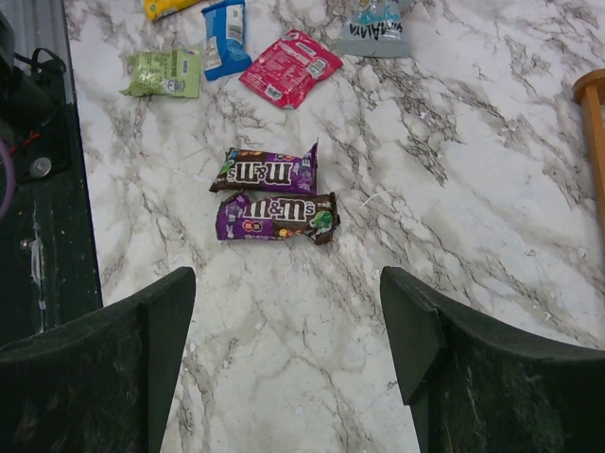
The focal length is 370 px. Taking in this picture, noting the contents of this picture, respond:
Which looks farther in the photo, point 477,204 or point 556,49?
point 556,49

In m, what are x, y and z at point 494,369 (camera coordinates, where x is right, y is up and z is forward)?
(0.033, -0.025, 0.064)

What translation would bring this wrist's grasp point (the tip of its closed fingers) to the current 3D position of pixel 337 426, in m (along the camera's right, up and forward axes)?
(0.035, -0.151, 0.167)

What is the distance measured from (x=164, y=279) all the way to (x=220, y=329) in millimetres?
252

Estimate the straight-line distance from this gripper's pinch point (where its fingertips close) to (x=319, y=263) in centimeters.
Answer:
22.4

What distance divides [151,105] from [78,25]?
0.762 feet

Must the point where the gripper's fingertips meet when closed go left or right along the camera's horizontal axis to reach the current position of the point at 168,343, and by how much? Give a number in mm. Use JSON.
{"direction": "left", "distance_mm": 37}

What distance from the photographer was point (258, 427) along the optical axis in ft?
1.06

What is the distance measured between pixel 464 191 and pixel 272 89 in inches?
9.92

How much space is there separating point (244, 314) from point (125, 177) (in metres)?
0.23

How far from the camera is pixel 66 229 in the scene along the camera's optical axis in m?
0.43

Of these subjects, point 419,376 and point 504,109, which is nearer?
point 419,376

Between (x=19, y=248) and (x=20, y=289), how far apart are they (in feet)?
0.17

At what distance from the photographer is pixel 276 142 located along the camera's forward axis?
17.03 inches

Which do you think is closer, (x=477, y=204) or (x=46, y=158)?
(x=477, y=204)

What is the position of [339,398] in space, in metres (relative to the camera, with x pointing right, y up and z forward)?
(0.031, -0.149, 0.323)

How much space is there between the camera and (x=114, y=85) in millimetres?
508

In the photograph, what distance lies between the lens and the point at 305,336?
34.7cm

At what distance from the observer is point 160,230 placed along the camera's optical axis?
412mm

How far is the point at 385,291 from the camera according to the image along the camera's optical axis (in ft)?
0.47

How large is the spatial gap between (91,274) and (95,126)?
0.20 m

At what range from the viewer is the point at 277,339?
35.0 centimetres

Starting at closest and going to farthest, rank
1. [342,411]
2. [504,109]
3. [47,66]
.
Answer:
1. [342,411]
2. [504,109]
3. [47,66]

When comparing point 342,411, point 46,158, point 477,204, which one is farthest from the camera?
point 46,158

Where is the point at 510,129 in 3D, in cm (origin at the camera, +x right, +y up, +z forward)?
(22.2, 10.6, 39.6)

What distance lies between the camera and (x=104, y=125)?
48.3 centimetres

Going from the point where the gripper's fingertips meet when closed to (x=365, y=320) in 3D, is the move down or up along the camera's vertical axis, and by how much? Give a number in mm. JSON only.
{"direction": "down", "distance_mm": 67}
